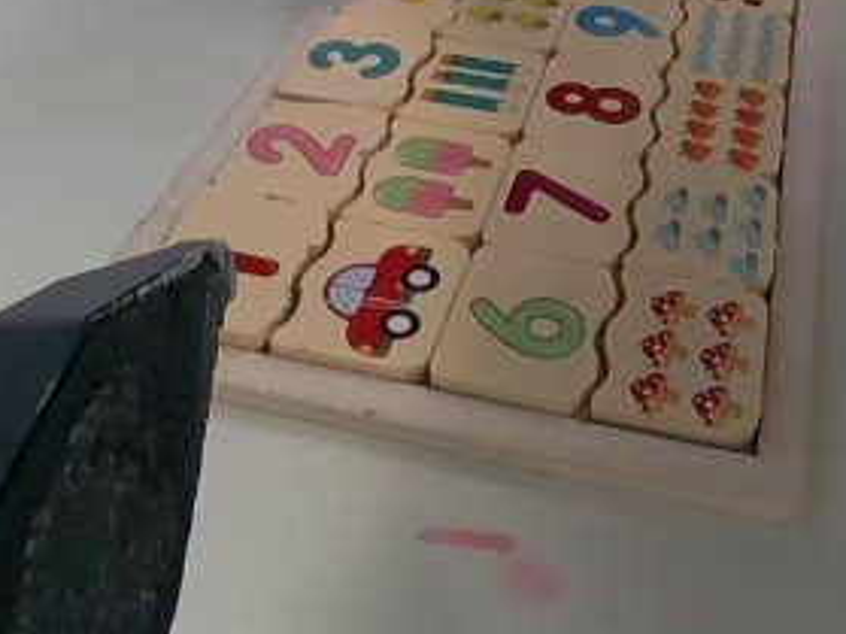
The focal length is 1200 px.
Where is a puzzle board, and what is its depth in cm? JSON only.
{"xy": [510, 198], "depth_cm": 24.1}
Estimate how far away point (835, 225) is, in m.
0.245
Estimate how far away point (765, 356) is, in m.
0.212
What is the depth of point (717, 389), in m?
0.203
